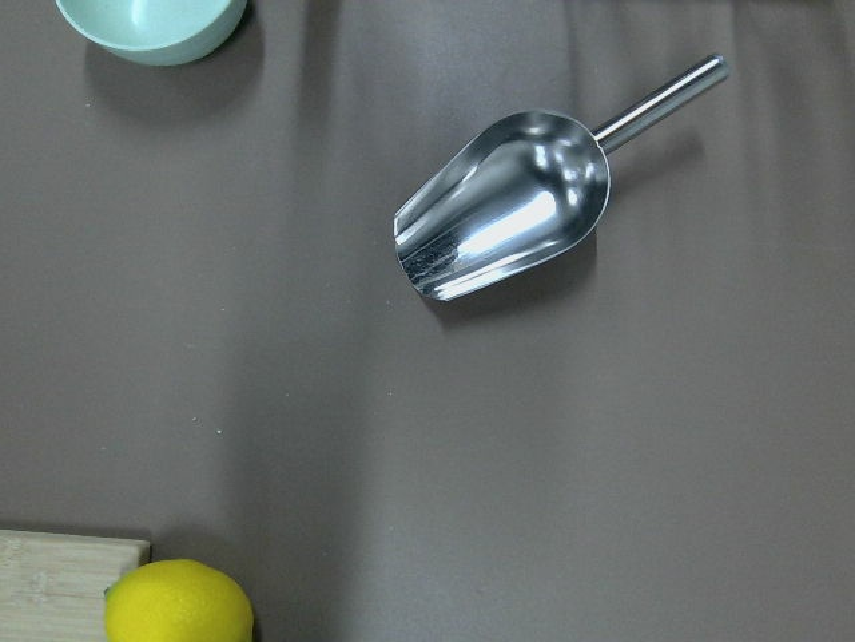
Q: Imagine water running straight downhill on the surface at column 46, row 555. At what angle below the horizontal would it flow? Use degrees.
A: 1°
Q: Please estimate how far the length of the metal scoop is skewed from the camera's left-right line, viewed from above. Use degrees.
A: 25°
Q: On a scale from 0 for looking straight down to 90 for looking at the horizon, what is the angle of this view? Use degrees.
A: 9°
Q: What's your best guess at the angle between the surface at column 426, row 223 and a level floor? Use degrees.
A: 15°
